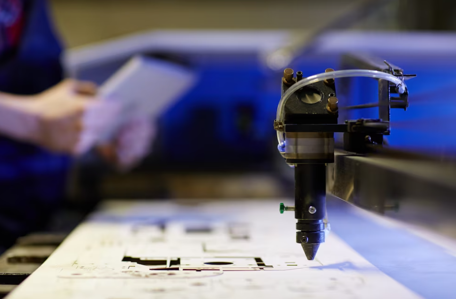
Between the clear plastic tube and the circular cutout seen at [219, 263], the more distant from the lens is the circular cutout.
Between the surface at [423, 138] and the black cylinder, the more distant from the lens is the surface at [423, 138].
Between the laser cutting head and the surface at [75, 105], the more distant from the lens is the surface at [75, 105].
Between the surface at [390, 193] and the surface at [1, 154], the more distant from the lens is the surface at [1, 154].
